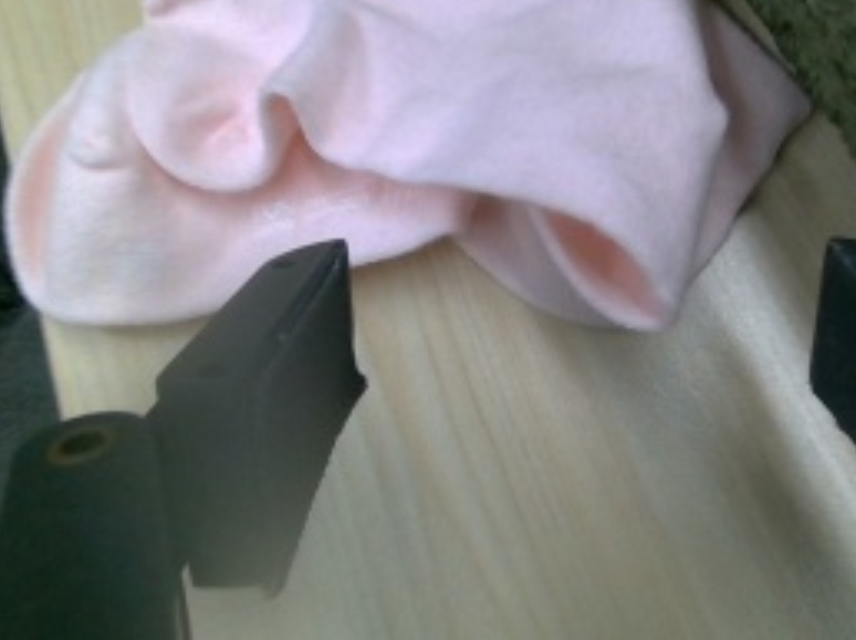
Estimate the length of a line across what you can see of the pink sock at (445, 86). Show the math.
Real size ≈ 15.9 cm
Opposite edges: (76, 82), (799, 91)
Apparent size = √((799 − 76)² + (91 − 82)²) = 723 px
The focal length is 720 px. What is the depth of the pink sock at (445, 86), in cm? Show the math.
Distance from the camera = focal length × real size ÷ apparent size = 720 × 15.9 ÷ 723 = 15.8 cm
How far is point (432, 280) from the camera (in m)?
0.15
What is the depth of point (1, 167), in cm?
30.5
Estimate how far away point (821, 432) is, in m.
0.13
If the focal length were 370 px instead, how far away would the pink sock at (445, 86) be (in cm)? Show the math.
Distance from the camera = focal length × real size ÷ apparent size = 370 × 15.9 ÷ 723 = 8.1 cm
